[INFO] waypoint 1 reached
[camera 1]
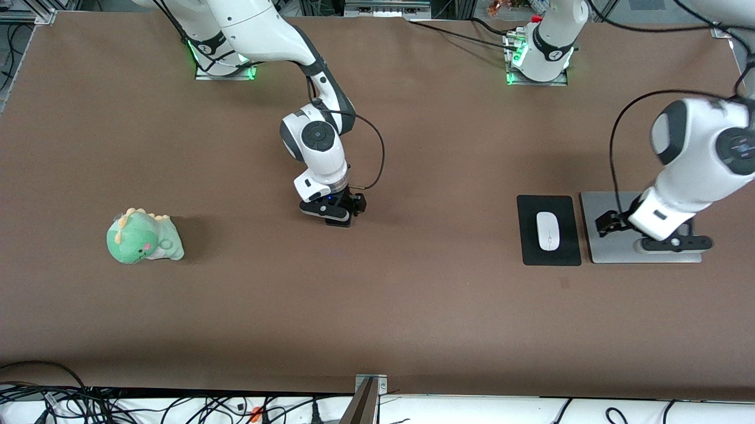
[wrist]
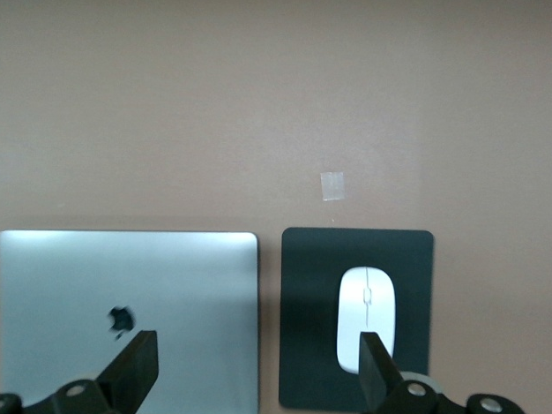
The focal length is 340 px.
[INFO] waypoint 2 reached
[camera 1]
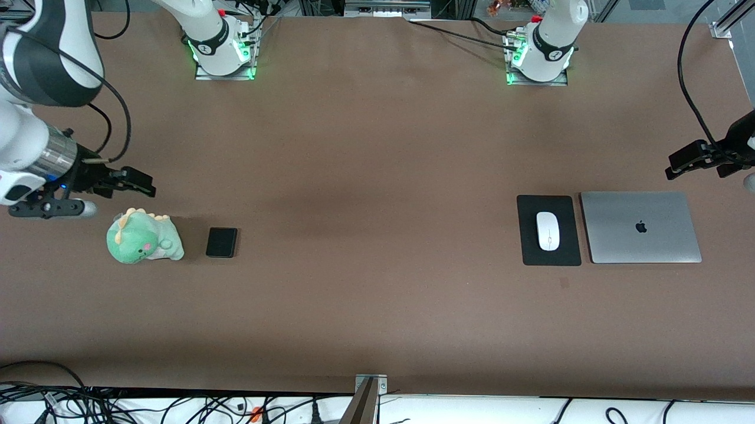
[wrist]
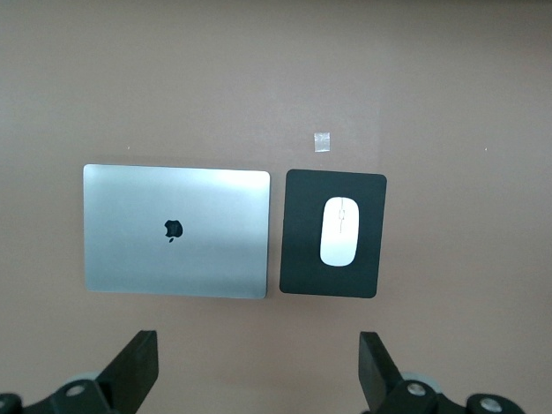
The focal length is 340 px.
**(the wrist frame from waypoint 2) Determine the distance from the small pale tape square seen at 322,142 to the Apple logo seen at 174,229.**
around 27.9cm

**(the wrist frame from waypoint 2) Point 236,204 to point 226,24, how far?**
around 28.3cm

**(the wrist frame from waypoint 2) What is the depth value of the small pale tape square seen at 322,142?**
around 55.0cm

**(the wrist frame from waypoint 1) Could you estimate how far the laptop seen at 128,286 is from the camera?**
around 38.3cm

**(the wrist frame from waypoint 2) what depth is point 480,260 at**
around 56.2cm

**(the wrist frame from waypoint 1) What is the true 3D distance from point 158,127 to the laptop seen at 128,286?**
around 18.1cm

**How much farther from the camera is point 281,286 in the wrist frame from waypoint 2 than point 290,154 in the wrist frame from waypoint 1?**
19.9cm

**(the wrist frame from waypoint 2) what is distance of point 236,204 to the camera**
around 55.2cm

